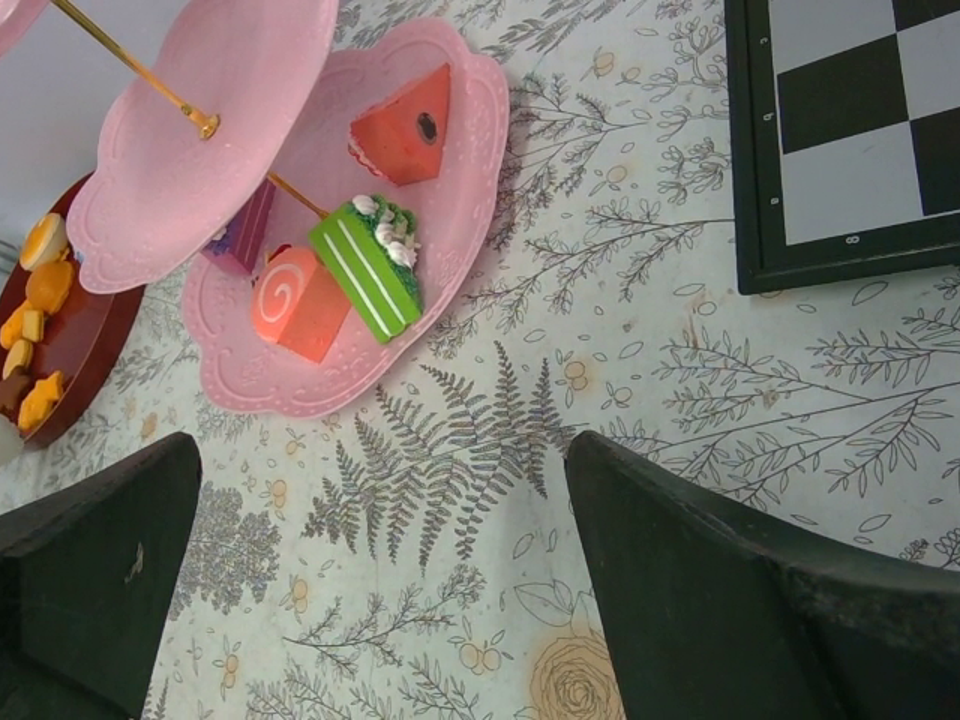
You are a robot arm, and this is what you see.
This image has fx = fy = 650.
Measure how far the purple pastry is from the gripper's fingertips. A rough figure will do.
About 0.31 m.
